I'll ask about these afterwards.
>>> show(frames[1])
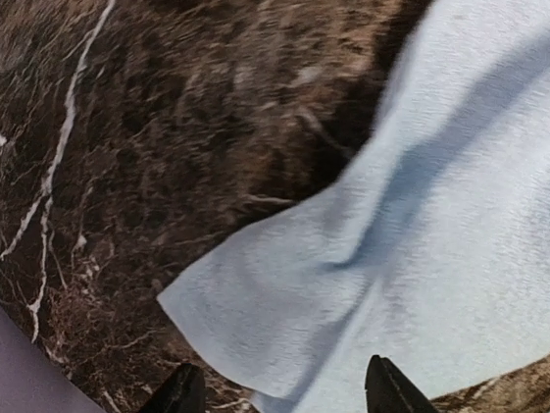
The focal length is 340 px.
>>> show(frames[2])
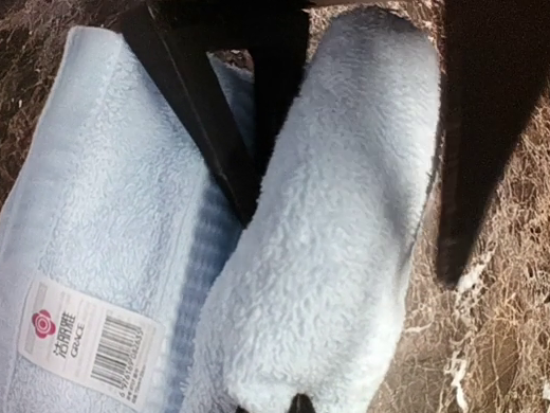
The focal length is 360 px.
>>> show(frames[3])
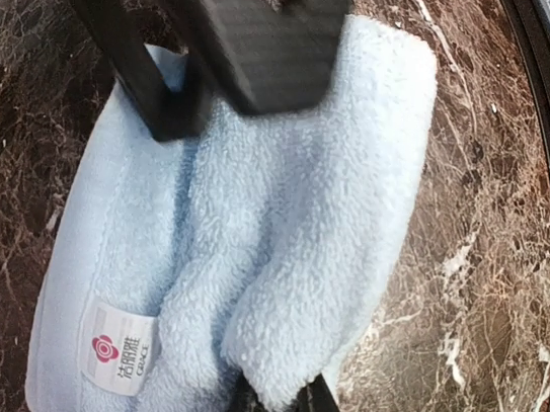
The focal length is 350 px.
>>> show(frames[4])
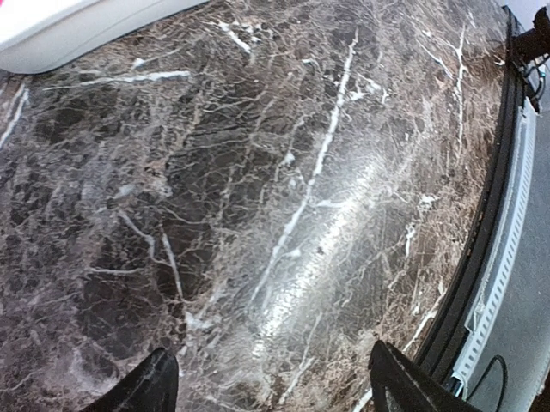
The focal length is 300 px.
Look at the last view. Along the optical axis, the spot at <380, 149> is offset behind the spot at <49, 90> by 83mm.
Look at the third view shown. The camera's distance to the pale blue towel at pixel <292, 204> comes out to 84mm.
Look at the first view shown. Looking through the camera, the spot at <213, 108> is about 142mm away.
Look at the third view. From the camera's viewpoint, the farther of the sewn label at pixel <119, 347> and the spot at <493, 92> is the spot at <493, 92>.
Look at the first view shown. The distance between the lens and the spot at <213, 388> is 179mm.
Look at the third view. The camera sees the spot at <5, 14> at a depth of 128mm.
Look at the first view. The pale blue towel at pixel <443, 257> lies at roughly 129mm from the camera.
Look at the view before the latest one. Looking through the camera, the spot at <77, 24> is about 133mm away.
